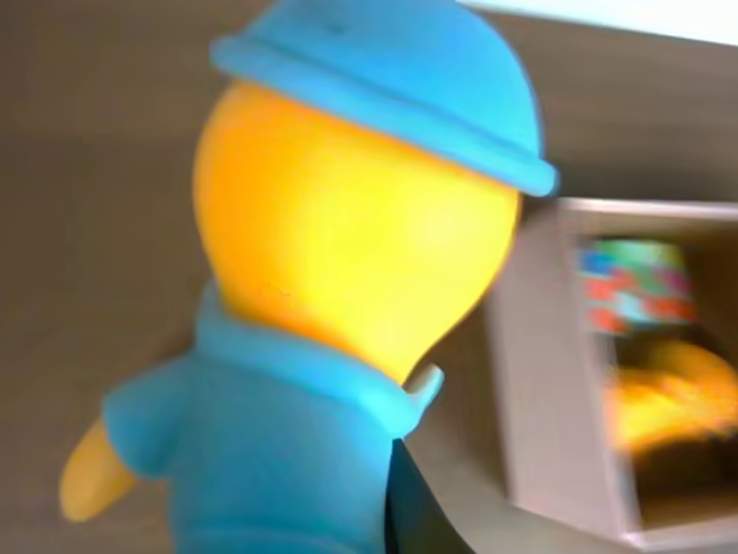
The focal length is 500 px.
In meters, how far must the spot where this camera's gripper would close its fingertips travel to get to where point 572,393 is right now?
0.236

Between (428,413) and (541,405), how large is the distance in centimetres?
7.3

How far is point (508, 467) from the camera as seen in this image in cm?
34.2

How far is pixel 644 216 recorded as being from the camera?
30.2 centimetres

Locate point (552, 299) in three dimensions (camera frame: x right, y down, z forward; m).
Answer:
(0.115, 0.014, 0.314)

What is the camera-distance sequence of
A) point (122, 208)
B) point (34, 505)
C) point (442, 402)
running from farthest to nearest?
point (442, 402) → point (122, 208) → point (34, 505)

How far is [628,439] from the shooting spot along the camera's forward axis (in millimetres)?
308

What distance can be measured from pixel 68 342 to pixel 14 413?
0.046m

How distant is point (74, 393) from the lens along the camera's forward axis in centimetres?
27.9

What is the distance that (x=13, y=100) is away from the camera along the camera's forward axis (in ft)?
0.998

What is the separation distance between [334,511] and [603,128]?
45.2cm

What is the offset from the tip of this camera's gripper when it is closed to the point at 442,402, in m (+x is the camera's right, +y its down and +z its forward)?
(0.052, 0.051, 0.244)

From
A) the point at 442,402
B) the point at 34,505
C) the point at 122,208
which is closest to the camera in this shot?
the point at 34,505

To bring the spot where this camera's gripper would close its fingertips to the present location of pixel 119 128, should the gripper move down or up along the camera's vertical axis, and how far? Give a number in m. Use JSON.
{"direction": "up", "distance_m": 0.130}

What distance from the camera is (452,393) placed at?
1.125 ft

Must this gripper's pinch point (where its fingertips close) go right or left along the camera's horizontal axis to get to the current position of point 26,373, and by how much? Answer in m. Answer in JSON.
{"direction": "left", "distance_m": 0.190}

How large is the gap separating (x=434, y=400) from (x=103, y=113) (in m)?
0.288

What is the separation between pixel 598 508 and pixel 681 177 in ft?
1.047

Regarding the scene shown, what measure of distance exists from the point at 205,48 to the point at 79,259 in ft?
0.557

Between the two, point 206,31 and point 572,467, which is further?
point 206,31

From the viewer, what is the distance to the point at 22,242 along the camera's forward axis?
0.289m

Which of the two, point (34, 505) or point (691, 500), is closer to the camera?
point (34, 505)

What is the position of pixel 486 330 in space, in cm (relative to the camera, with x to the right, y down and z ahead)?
(8.5, 3.8, 36.1)

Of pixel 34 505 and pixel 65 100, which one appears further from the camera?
pixel 65 100

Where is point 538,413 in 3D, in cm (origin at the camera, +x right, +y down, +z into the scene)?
(10.9, 8.8, 32.3)

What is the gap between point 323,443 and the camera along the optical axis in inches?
2.92

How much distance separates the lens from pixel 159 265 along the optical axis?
0.308m
